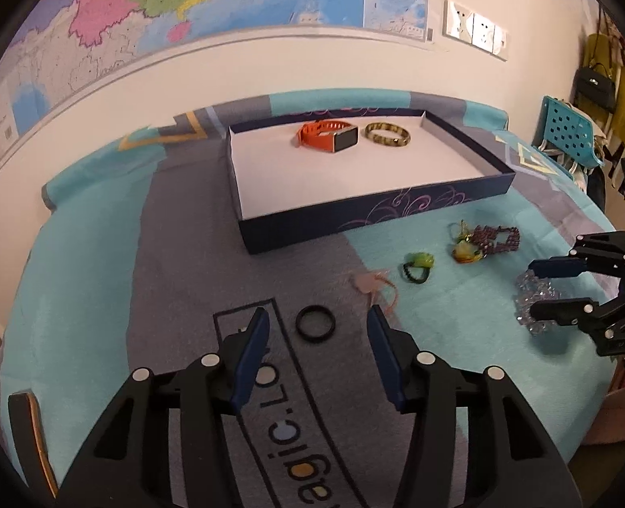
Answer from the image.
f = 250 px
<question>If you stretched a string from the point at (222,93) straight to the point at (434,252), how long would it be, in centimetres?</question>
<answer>34.3cm</answer>
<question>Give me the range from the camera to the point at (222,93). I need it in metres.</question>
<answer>0.286m</answer>
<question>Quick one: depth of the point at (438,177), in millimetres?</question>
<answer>233mm</answer>
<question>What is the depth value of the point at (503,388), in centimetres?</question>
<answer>5.2cm</answer>
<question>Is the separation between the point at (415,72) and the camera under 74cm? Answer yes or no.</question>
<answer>yes</answer>
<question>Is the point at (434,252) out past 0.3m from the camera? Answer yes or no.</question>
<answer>no</answer>
